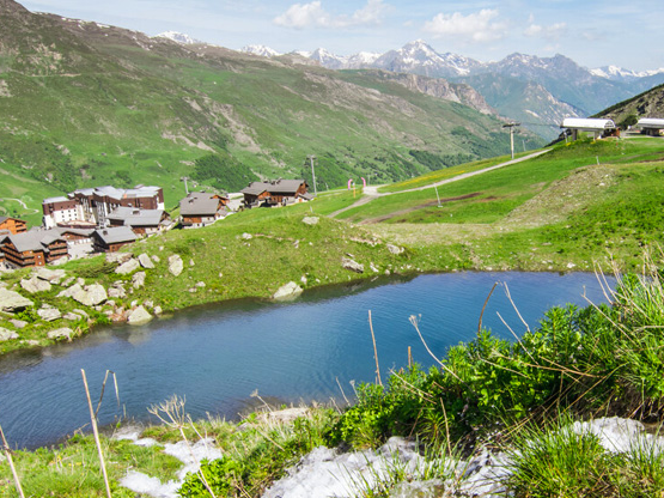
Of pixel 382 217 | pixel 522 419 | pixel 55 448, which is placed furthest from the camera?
pixel 382 217

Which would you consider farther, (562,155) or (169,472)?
(562,155)

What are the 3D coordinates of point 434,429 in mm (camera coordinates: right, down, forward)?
(1607, 2696, 8163)

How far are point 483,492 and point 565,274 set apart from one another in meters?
35.0

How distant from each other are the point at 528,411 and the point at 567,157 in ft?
232

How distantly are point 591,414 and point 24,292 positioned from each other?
141 ft

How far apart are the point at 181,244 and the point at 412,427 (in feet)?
135

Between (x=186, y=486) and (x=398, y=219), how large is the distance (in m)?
55.1

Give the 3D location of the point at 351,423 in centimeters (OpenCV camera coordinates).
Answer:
(42, 289, 932)

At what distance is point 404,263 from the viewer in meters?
46.4

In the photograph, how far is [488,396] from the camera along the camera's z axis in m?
7.56

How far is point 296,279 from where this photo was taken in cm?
4573

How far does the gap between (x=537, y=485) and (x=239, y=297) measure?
133ft

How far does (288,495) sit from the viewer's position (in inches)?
341

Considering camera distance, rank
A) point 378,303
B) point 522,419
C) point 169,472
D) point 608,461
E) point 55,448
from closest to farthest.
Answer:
point 608,461, point 522,419, point 169,472, point 55,448, point 378,303

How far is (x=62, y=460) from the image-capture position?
17.8 meters

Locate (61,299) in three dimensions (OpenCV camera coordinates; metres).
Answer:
(-18.01, 3.46, 42.30)

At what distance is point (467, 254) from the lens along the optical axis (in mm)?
45118

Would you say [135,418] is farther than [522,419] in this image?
Yes

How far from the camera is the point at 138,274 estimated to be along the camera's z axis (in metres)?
44.8

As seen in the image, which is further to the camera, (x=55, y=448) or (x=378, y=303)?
(x=378, y=303)

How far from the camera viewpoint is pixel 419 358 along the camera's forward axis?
27.3 m

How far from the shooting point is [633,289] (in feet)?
24.8
